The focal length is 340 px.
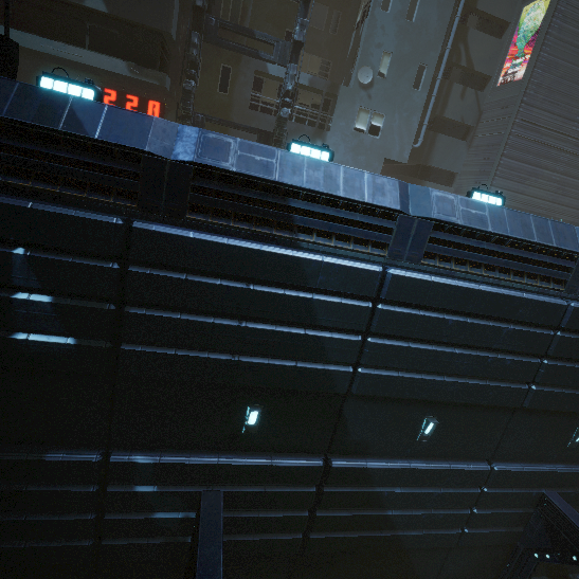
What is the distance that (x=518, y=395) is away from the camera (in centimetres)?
1056

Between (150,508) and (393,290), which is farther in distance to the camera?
(150,508)

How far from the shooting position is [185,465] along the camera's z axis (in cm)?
913

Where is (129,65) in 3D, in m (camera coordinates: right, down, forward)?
(-6.61, -9.30, 13.84)

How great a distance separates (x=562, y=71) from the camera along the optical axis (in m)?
18.6

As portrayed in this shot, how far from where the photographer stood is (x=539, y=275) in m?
9.91

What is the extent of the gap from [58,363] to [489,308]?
10.8m

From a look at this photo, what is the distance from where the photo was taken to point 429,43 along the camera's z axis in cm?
1832

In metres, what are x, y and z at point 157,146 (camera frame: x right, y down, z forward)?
(-2.83, -3.06, 7.19)

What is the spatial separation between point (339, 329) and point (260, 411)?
298 centimetres

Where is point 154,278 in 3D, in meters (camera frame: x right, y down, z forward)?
(-2.94, -0.24, 7.37)

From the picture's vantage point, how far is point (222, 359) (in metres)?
8.30

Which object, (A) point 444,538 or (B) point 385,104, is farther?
(B) point 385,104

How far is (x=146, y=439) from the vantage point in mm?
8903

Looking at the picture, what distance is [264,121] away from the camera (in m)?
18.1

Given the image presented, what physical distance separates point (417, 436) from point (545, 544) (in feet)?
22.3

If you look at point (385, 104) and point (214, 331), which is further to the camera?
point (385, 104)

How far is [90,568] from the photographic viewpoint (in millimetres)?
9970

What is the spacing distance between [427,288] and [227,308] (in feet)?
16.7

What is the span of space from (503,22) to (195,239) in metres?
25.2

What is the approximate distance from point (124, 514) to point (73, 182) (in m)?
8.62

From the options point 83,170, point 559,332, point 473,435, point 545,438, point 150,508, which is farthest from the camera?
point 545,438

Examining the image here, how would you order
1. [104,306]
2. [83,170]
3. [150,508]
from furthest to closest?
[150,508], [104,306], [83,170]
